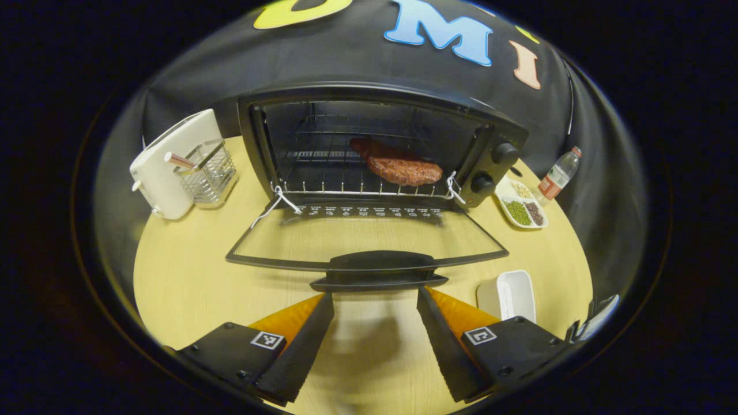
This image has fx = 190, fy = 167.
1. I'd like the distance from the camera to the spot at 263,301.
17.3 cm, roughly.
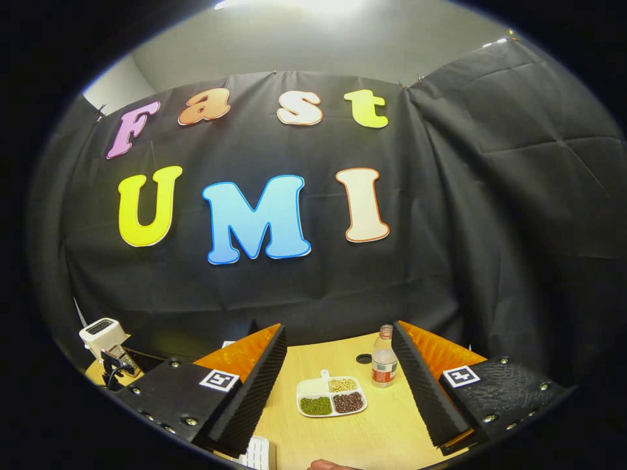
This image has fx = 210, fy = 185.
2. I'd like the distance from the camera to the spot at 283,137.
65.1 cm, roughly.
